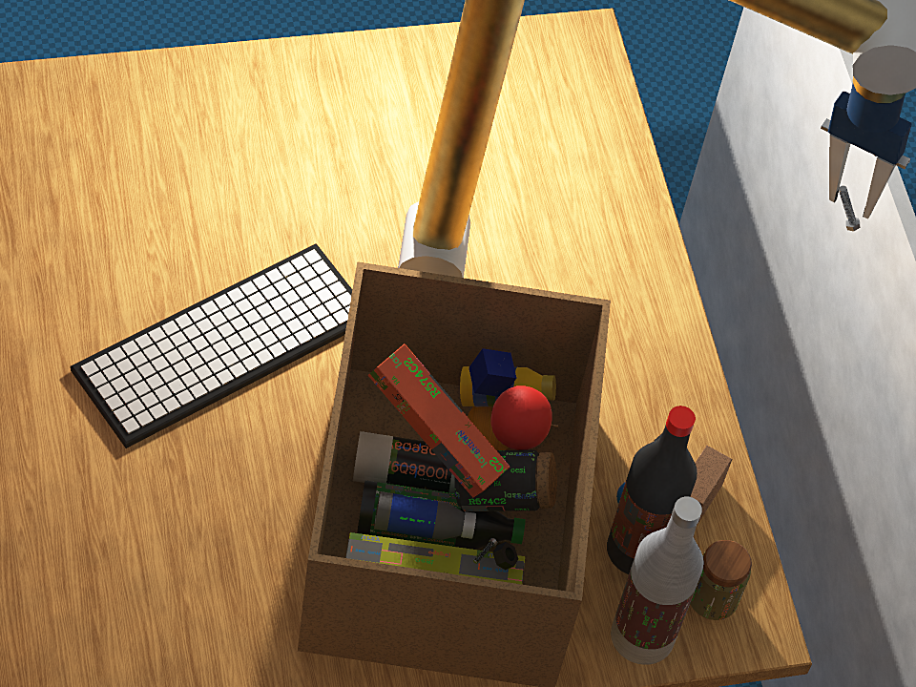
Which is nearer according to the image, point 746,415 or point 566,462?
point 566,462

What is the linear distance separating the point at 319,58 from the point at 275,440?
0.60 m

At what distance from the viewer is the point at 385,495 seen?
2.97m

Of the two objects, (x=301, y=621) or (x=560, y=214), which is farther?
(x=560, y=214)

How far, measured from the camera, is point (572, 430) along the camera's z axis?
3.17 m

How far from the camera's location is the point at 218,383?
10.286ft

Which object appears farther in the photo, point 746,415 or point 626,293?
point 746,415

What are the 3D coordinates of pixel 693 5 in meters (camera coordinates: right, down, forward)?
(0.424, -0.610, 4.648)

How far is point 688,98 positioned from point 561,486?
1554mm

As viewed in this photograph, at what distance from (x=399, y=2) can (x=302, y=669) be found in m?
1.90

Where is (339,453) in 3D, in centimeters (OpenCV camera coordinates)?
(-14.4, 13.3, 311.4)

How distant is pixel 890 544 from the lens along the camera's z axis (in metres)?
3.30

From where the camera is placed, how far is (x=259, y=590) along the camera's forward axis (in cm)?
300.5

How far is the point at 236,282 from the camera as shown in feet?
10.63

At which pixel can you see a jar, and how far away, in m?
(516,485), 2.945 m

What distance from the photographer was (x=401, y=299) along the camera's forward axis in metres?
3.04

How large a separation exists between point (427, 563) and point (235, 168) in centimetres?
67.5

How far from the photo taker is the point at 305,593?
2848mm
